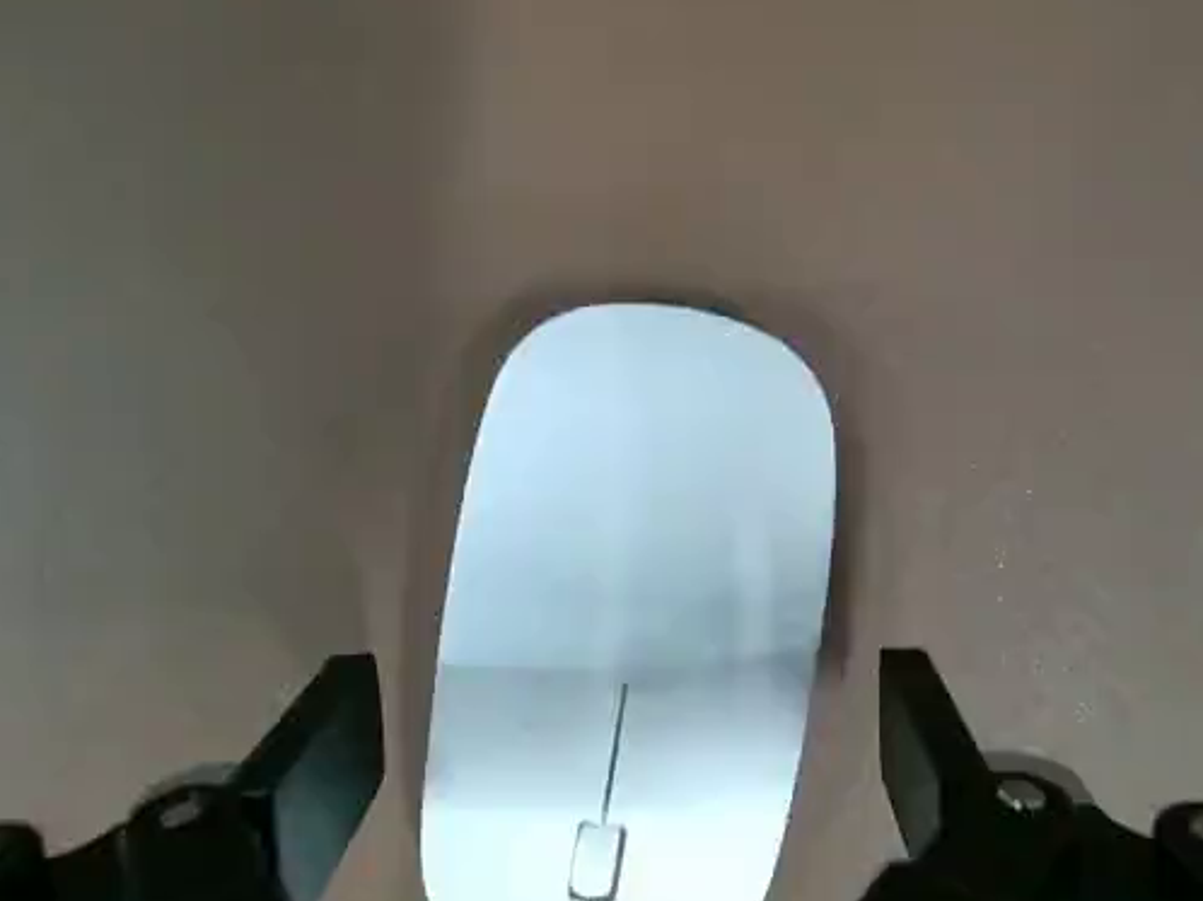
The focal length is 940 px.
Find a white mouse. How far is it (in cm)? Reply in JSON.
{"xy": [641, 566], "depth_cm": 14.7}
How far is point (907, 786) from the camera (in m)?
0.12
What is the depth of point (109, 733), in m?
0.16
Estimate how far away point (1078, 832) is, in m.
0.09
